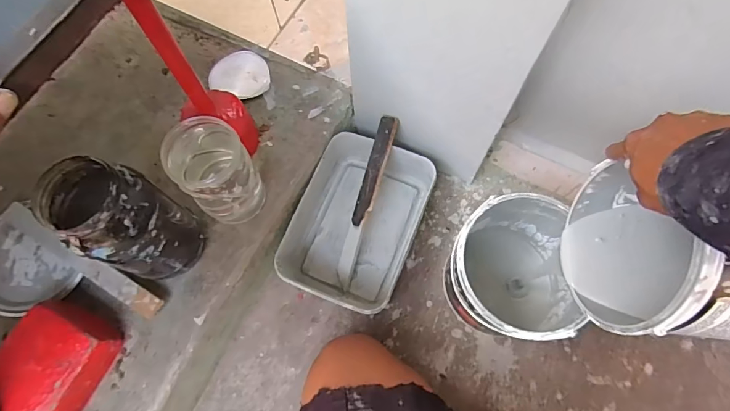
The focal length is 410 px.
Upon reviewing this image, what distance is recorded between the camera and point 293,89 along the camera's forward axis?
2.393 feet

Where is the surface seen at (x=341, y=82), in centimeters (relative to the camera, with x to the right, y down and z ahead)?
(-4.2, -21.6, 72.7)

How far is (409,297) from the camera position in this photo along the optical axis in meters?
0.702

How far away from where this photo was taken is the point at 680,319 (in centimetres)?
35.7

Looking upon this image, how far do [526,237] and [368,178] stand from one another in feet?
0.951

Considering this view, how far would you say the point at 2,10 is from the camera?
326 millimetres

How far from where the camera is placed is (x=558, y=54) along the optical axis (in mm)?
510

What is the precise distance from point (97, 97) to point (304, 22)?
400mm

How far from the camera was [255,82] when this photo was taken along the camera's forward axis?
2.432 ft

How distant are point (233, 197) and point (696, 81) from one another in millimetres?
568

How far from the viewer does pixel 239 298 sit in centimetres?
63.5

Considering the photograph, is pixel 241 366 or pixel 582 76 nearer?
pixel 582 76

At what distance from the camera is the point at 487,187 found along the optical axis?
0.749 m

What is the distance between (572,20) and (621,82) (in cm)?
10.8

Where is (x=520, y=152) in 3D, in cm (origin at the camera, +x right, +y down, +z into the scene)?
(25.8, -8.9, 68.8)

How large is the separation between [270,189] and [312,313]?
221 millimetres

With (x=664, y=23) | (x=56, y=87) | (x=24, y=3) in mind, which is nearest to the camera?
(x=24, y=3)

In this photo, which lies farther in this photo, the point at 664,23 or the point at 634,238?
the point at 634,238

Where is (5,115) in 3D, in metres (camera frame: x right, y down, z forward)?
(-0.245, -0.061, 0.283)

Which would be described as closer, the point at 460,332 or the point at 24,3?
the point at 24,3

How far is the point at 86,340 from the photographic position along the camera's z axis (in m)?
0.528

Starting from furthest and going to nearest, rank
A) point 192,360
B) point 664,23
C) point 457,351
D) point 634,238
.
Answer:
point 457,351 > point 192,360 > point 634,238 > point 664,23

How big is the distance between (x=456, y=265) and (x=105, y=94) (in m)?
0.685
